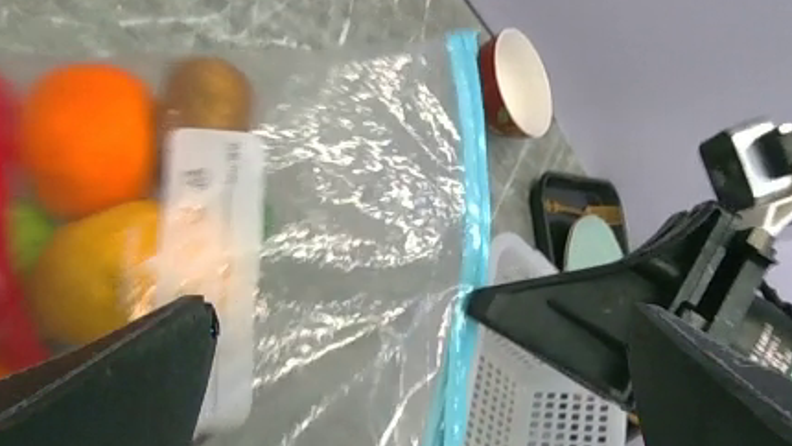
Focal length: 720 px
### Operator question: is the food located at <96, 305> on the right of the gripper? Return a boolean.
false

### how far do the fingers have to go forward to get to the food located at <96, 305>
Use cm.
5.8 centimetres more.

